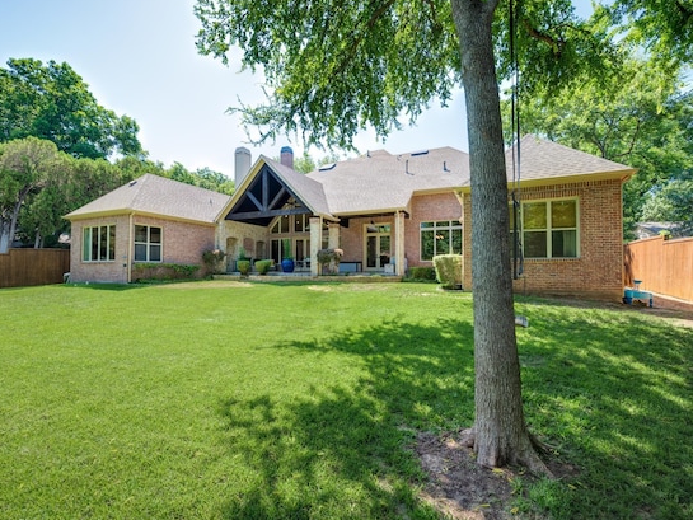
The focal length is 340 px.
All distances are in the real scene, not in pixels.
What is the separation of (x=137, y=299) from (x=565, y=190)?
45.3 feet

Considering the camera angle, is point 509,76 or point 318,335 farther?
point 509,76

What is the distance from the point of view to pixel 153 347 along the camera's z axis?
5.53 metres

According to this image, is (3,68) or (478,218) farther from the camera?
(3,68)

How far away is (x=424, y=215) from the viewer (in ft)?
61.2

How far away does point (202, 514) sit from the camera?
206 centimetres

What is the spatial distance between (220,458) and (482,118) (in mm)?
3407

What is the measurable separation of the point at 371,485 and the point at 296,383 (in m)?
1.93

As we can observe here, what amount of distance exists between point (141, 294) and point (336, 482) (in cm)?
1220

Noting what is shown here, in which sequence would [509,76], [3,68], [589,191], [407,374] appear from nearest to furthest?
[407,374], [509,76], [589,191], [3,68]

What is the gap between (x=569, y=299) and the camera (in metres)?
10.0

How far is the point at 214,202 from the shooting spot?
22.9 meters

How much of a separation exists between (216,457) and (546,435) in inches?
110

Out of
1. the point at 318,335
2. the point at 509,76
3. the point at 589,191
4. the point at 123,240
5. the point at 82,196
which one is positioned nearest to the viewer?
the point at 318,335

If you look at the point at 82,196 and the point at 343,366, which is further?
the point at 82,196

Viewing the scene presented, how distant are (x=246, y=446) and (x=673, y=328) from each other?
7726 millimetres

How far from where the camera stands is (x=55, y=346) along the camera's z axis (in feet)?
18.2

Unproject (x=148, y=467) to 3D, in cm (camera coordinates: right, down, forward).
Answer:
(-147, 154, 249)

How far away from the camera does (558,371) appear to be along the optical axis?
177 inches

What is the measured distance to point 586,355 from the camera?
5128 mm

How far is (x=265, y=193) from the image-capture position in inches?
724

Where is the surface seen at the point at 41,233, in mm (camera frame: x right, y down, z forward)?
(-18559, -1610, 20342)

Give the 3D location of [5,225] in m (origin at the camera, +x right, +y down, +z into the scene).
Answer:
(-21.34, -2.14, 20.89)
